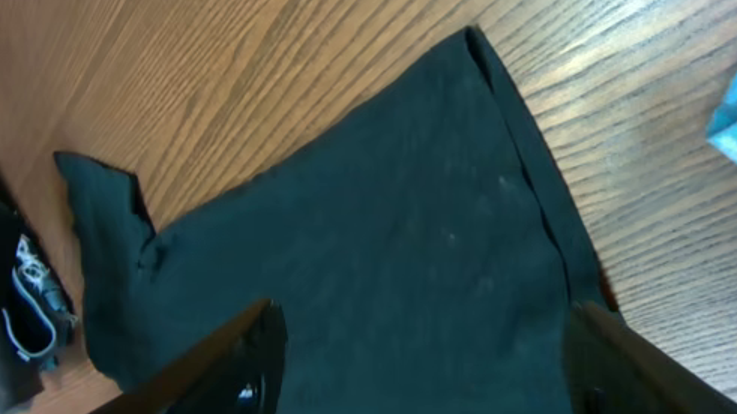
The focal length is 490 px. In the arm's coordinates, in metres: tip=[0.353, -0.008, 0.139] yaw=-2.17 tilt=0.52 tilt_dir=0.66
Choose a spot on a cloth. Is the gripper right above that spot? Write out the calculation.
Cloth: pixel (404, 233)
Going straight down, the gripper lands at: (581, 148)
Gap right in the picture ≈ -0.094 m
Gap up in the picture ≈ -0.065 m
Picture right, in the arm's axes = (cos(yaw), sin(yaw)) = (cos(-2.17), sin(-2.17)) = (-0.564, -0.826)
Picture up, in the arm's axes = (-sin(yaw), cos(yaw)) = (0.826, -0.564)
Move = gap right * picture right + gap up * picture up = -0.094 * (-0.564, -0.826) + (-0.065) * (0.826, -0.564) = (-0.001, 0.114) m
Goal = tip + move = (0.353, -0.008) + (-0.001, 0.114) = (0.352, 0.106) m
Distance to move = sqrt((-0.001)^2 + 0.114^2) = 0.114 m
Lined up (within 0.02 m)? 0.114 >= 0.02, so no
